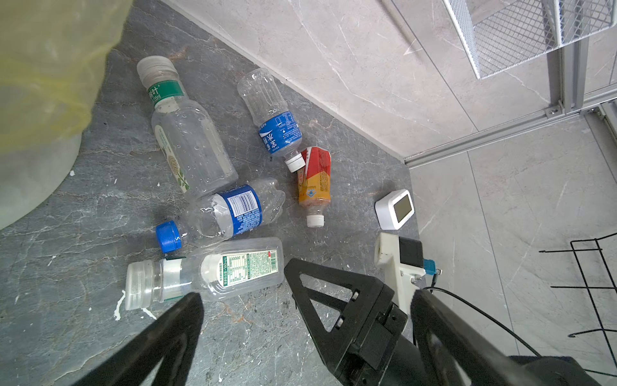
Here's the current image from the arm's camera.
Q1. Is it true that the blue-labelled bottle at [226, 213] is closer to the camera than the orange bottle at [313, 174]?
A. yes
B. no
A1. A

Q2. Would a camera move just long enough to touch the orange bottle at [313, 174] be too short to touch the blue-labelled bottle at [226, 213]?
A. yes
B. no
A2. B

